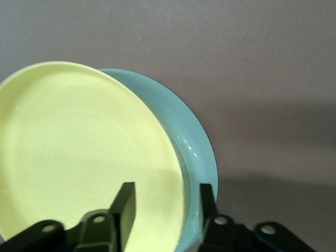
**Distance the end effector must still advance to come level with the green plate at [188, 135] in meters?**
0.03 m.

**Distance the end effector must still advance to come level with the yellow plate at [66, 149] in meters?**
0.03 m.

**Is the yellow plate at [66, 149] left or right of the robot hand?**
Left.

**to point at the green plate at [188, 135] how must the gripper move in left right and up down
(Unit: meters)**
Right: 0.01 m / up: 0.03 m.

